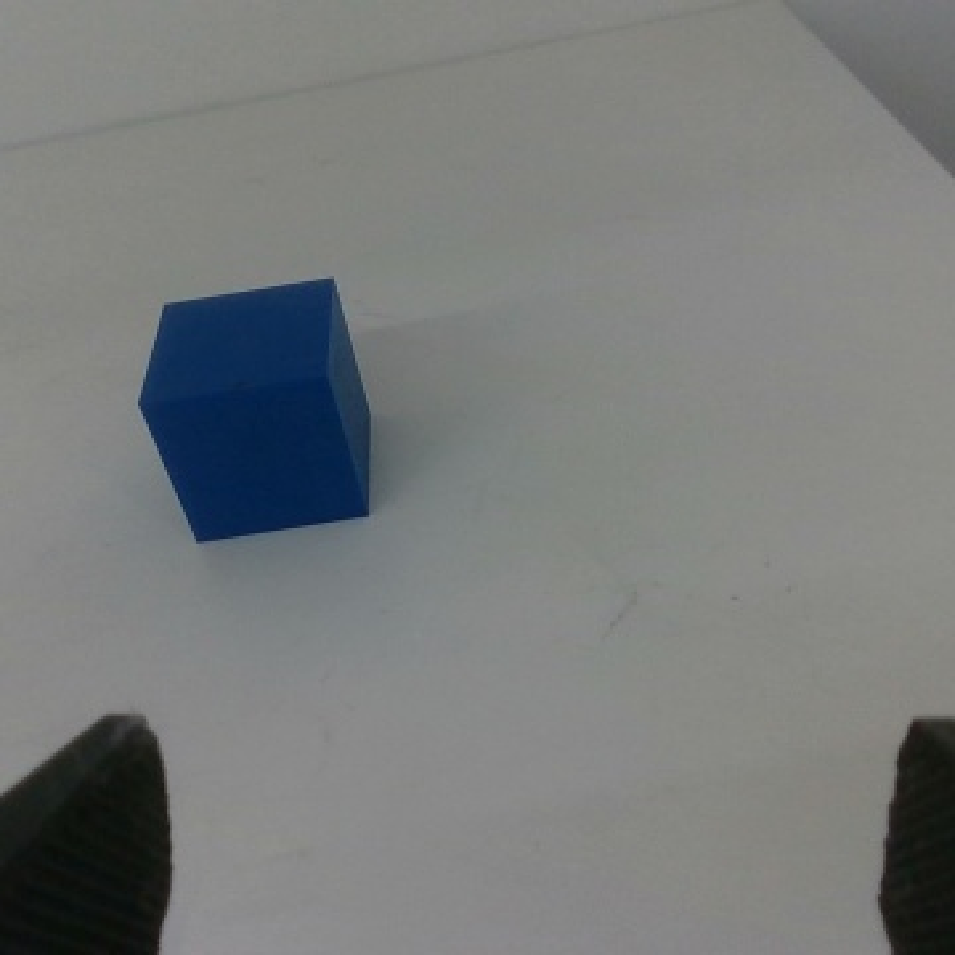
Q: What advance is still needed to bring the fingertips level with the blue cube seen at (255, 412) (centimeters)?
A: 20.1 cm forward.
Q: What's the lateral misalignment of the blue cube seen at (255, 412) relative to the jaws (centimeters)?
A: Maybe 6.2 cm to the left.
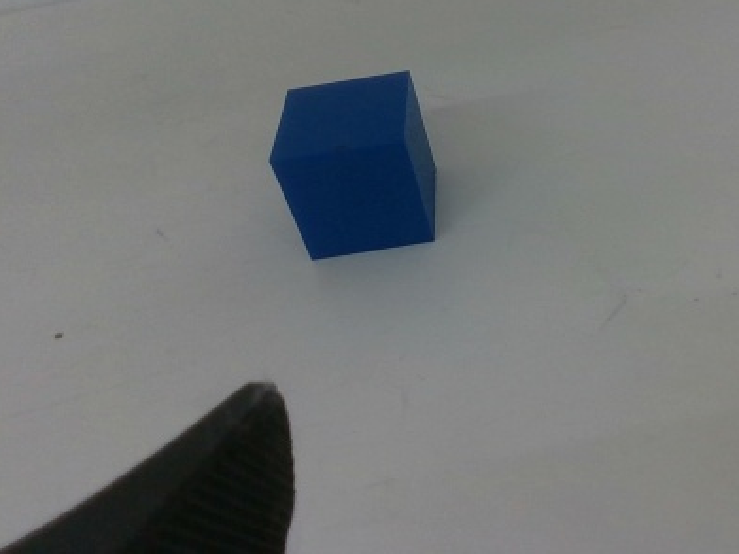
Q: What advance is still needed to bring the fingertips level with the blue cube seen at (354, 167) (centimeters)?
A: 20.1 cm forward.
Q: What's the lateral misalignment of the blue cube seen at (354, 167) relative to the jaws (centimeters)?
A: Maybe 6.2 cm to the left.
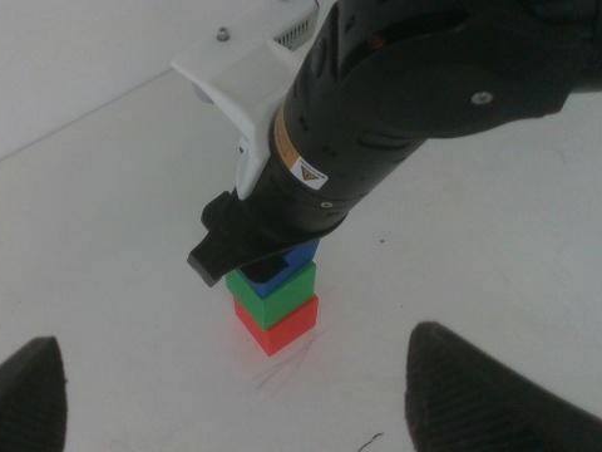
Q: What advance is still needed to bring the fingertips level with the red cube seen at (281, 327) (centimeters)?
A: 28.3 cm forward.
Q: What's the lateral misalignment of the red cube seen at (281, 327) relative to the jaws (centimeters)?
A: Maybe 4.3 cm to the right.
